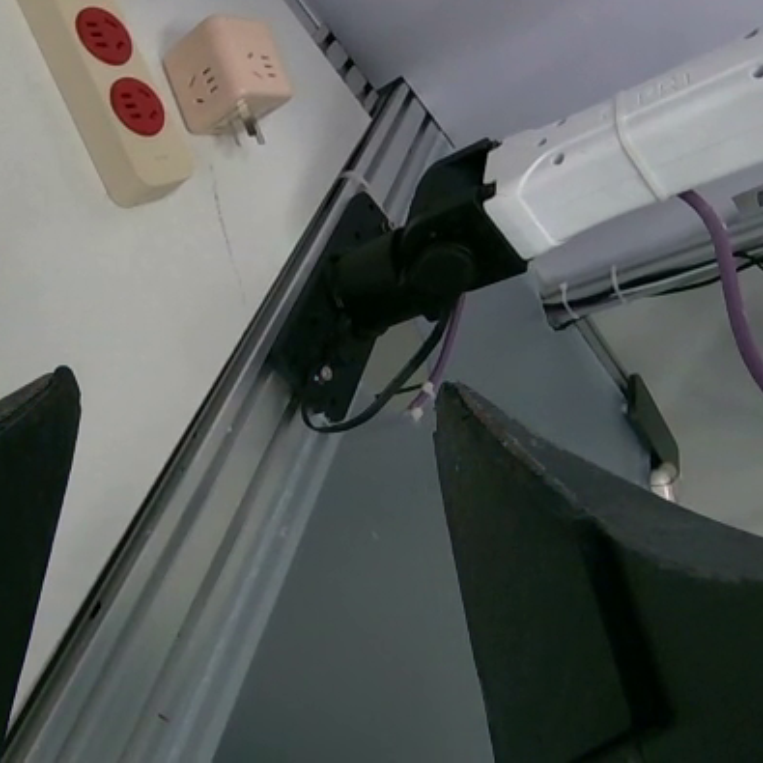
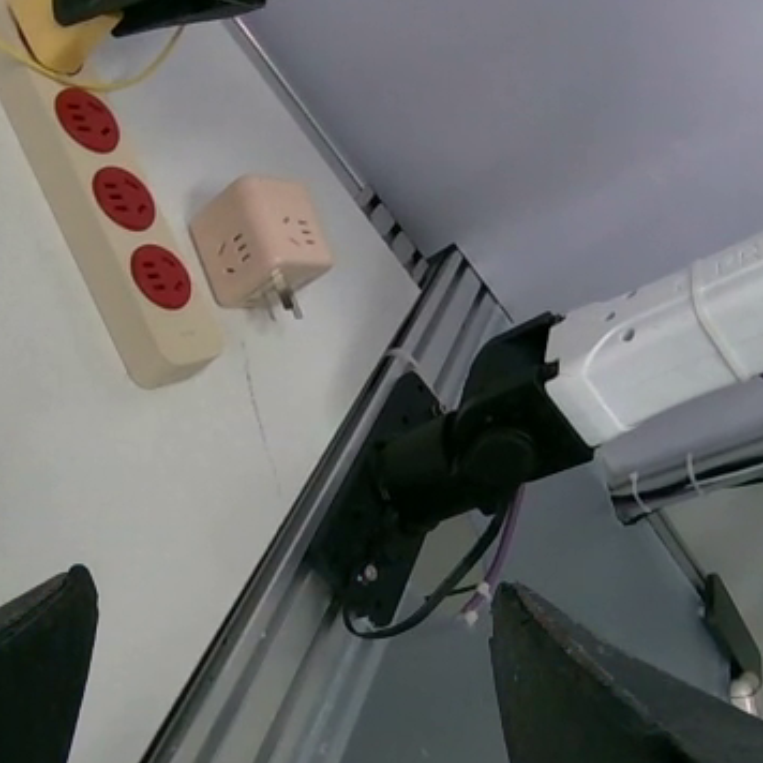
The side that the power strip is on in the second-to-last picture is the left.
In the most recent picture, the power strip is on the left.
